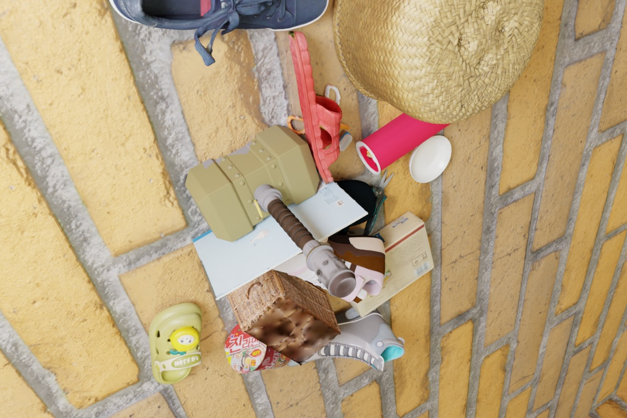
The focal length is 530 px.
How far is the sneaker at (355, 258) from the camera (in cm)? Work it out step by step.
Edge pixels: (275, 268), (385, 265)
True span across the view ≈ 19.7 cm
Apparent span = √((385 - 275)² + (268 - 265)²) = 110 px
Depth = focal length · true span / apparent span = 530 · 19.7 / 110 = 94.9 cm
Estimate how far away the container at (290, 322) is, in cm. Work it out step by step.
Edge pixels: (240, 287), (331, 340)
True span across the view ≈ 19.8 cm
Apparent span = √((331 - 240)² + (340 - 287)²) = 105 px
Depth = focal length · true span / apparent span = 530 · 19.8 / 105 = 99.9 cm
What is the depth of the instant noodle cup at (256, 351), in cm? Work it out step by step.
Edge pixels: (233, 328), (287, 364)
True span across the view ≈ 13.0 cm
Apparent span = √((287 - 233)² + (364 - 328)²) = 65 px
Depth = focal length · true span / apparent span = 530 · 13.0 / 65 = 106.0 cm
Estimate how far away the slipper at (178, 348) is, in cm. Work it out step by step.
Edge pixels: (175, 304), (175, 383)
True span across the view ≈ 14.0 cm
Apparent span = 383 - 304 = 79 px
Depth = focal length · true span / apparent span = 530 · 14.0 / 79 = 93.9 cm
